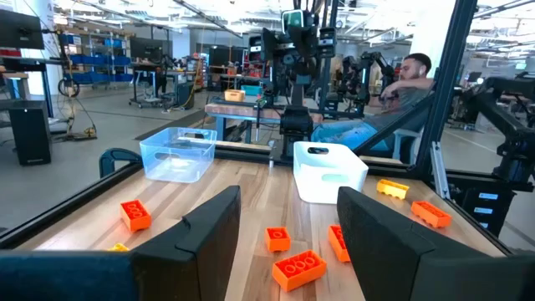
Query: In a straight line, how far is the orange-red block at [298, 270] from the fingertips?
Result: That's about 273mm.
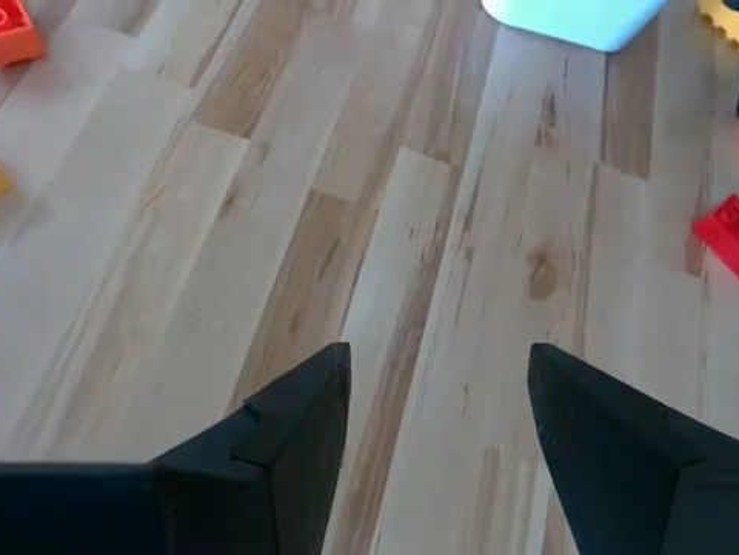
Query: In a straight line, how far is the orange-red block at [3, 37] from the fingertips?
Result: That's about 323mm.
